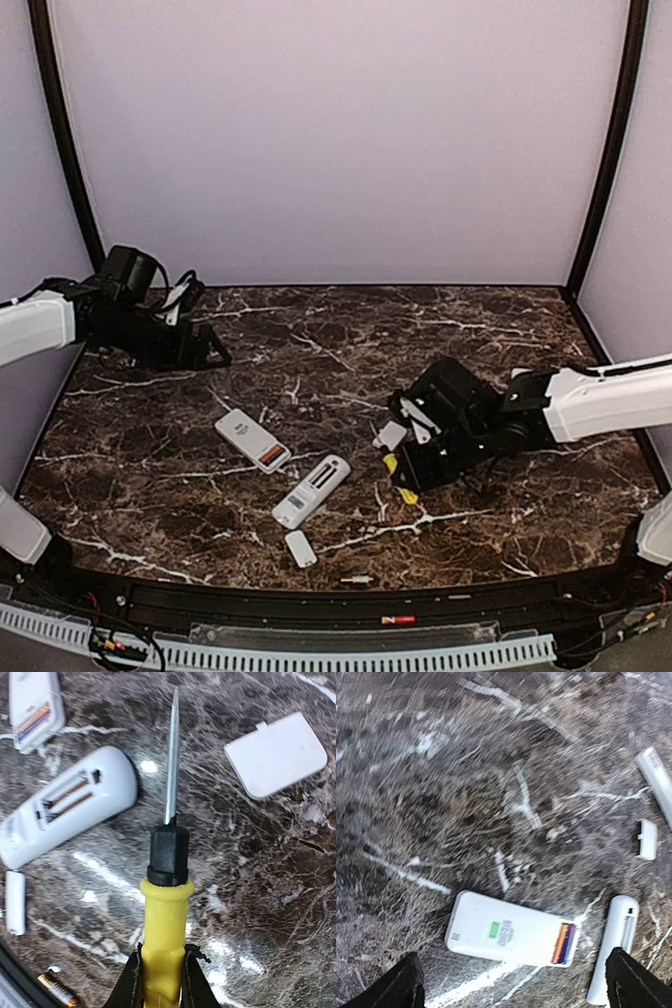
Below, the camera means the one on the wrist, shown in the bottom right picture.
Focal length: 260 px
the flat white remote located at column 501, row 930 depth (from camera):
215 mm.
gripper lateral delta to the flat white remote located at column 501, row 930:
Left by 10 mm.
